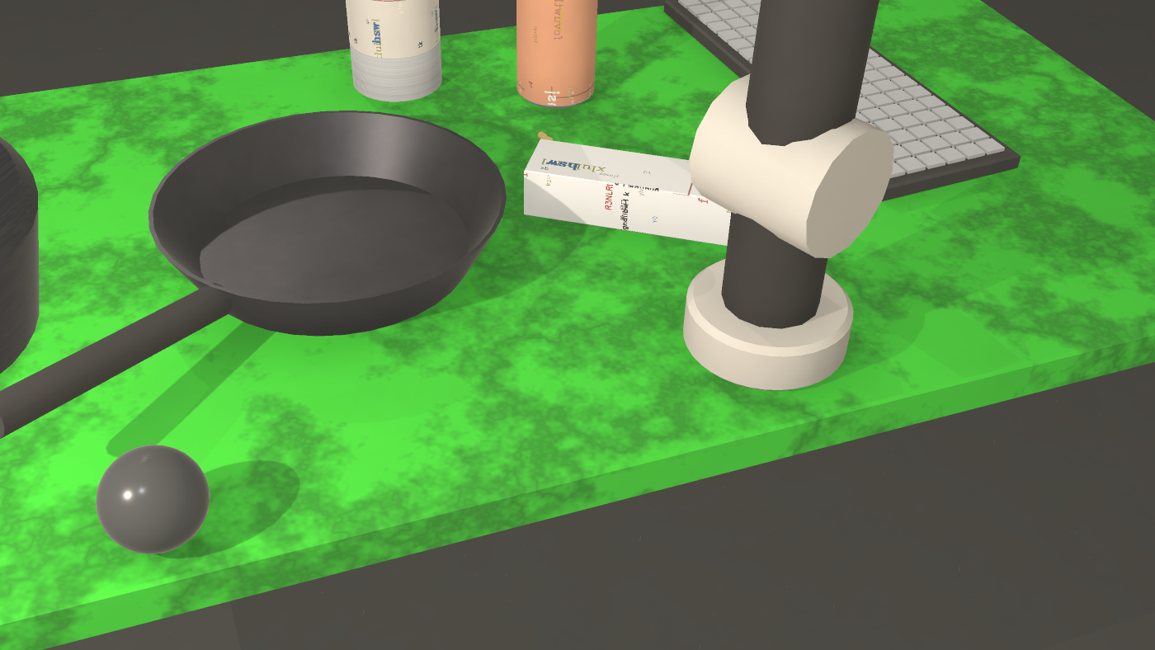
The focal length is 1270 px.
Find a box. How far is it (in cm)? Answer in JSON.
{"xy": [620, 192], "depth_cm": 90.7}
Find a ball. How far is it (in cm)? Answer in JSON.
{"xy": [153, 499], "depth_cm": 64.1}
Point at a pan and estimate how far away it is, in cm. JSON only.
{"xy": [299, 237], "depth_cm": 90.1}
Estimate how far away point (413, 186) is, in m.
0.959
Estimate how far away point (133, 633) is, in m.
1.370
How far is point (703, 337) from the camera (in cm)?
79.1
